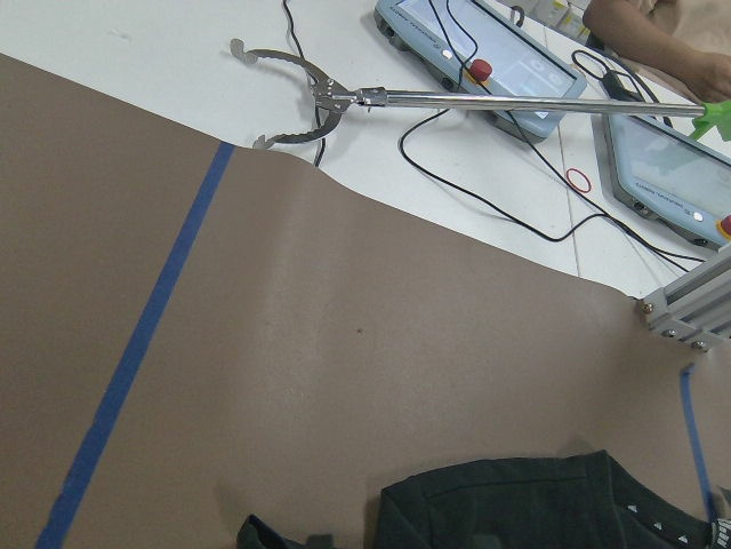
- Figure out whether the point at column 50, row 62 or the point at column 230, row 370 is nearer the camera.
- The point at column 230, row 370.
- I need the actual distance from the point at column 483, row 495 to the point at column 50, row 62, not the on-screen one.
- 20.8 inches.
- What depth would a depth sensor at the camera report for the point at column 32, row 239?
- 11.5 inches.
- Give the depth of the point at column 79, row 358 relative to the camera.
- 10.6 inches.
